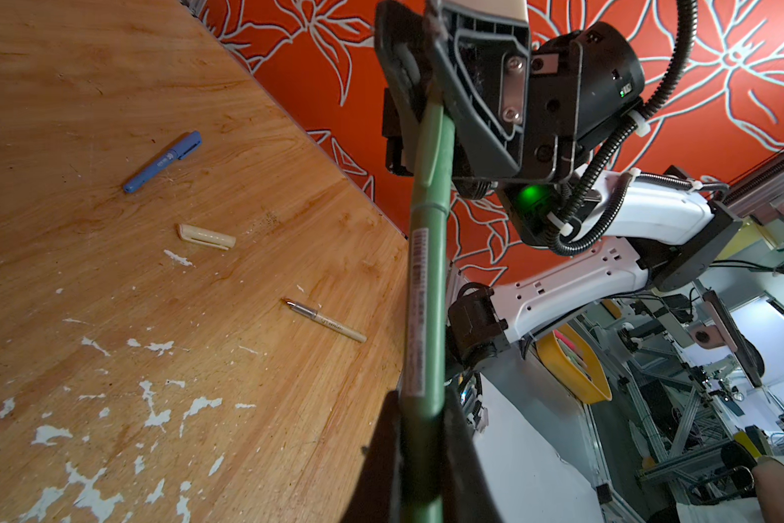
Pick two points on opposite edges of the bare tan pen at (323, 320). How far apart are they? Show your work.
Real size ≈ 12.3 cm
Endpoints: (282, 299), (365, 341)
Size in the image = √((365 − 282)² + (341 − 299)²) = 93 px
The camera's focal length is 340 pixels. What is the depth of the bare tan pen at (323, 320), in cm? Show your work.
Distance = focal length × real size ÷ size in the image = 340 × 12.3 ÷ 93 = 45.0 cm
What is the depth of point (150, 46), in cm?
51.3
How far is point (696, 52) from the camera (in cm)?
57.8
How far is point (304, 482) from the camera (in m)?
0.31
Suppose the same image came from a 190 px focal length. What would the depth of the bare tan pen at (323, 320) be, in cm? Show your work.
Distance = focal length × real size ÷ size in the image = 190 × 12.3 ÷ 93 = 25.1 cm
